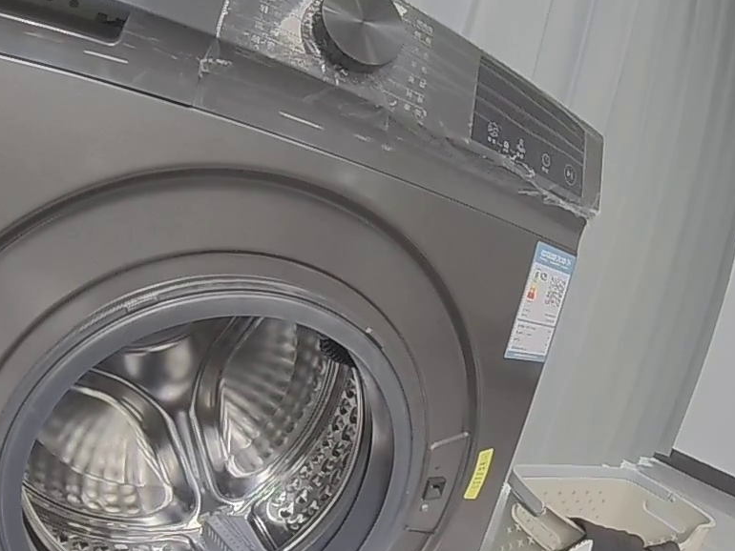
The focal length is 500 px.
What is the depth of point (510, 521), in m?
0.823
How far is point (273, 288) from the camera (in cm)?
31.7
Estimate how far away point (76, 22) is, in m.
0.204
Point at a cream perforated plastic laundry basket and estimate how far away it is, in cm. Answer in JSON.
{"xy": [623, 499], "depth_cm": 101.5}
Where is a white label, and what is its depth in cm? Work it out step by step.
Position in the image: (547, 280)
Edges: (525, 359), (557, 249)
Apparent size = sqrt((557 - 525)**2 + (359 - 249)**2) = 115 px
True size ~ 11.1 cm
Depth = focal length * true size / apparent size = 500 * 11.1 / 115 = 48.3 cm
